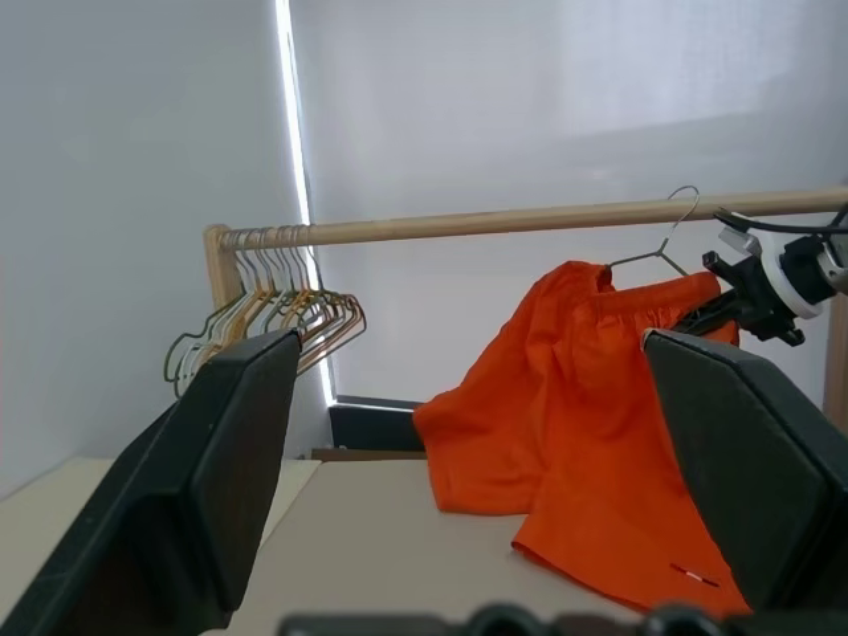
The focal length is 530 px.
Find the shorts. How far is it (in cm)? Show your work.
Pixel: (571, 379)
Endpoints: (559, 266), (586, 585)
Span in pixels = √((586 - 559)² + (585 - 266)²) = 320 px
True span ≈ 34.1 cm
Depth = focal length × true span / span in pixels = 530 × 34.1 / 320 = 56.5 cm
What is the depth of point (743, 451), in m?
0.075
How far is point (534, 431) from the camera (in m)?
0.615
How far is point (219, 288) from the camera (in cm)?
76.7
